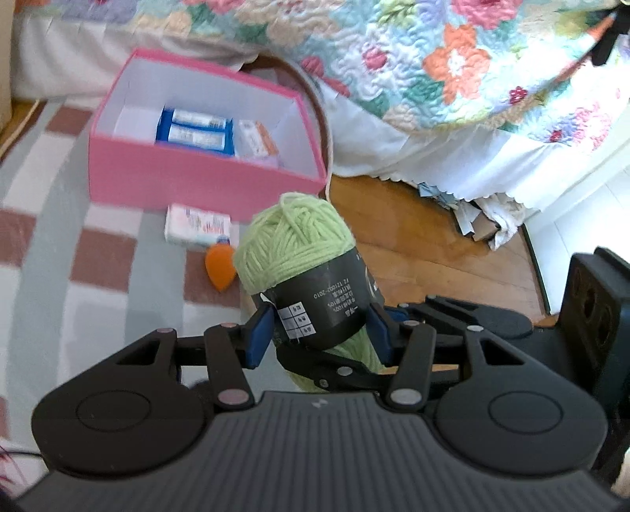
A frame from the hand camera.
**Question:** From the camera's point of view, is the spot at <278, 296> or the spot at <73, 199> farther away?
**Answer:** spot at <73, 199>

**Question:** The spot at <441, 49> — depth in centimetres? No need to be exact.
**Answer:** 37

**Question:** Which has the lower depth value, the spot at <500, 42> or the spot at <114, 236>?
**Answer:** spot at <114, 236>

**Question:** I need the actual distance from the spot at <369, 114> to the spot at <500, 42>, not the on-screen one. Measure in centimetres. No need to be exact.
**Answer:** 32

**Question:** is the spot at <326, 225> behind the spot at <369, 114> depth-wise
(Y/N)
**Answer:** N.

